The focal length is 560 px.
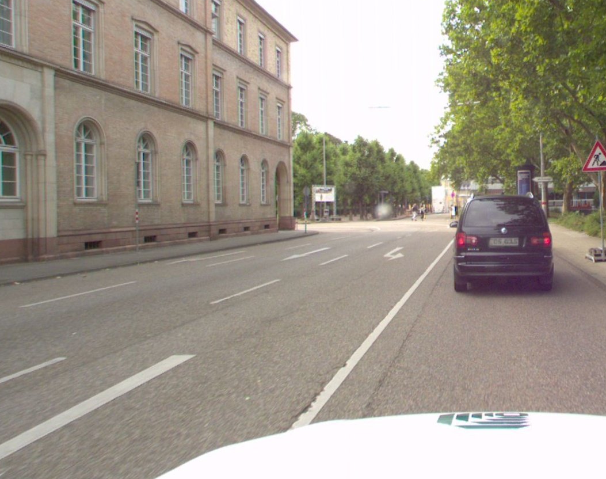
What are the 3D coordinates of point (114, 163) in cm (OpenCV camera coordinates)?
(-625, -276, 2285)

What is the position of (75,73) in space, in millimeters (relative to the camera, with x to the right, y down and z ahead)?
(-6841, -5313, 20685)

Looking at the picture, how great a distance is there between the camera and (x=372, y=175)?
214 feet

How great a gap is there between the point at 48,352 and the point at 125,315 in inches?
87.2

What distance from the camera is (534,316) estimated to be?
7.03 m

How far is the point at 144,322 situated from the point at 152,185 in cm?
1758

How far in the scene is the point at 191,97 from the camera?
2818 cm

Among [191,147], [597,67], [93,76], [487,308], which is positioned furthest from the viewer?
[191,147]

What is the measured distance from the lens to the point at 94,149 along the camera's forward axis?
22180mm

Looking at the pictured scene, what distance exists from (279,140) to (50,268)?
74.8 feet

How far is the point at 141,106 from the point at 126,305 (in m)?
16.1

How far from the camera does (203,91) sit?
28.7m

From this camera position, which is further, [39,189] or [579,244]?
[39,189]

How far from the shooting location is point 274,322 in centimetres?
789

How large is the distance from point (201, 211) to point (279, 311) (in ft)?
68.0

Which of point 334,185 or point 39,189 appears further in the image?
point 334,185

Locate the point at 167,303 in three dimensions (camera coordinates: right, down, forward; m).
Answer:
(-1.94, 0.97, 9.97)

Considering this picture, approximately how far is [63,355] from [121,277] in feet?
26.5

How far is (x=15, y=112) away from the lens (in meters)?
18.9

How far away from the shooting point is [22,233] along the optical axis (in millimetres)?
19618

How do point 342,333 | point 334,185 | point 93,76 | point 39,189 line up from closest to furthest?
1. point 342,333
2. point 39,189
3. point 93,76
4. point 334,185

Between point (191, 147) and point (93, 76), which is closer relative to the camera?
point (93, 76)

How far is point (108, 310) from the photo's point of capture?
9.59m
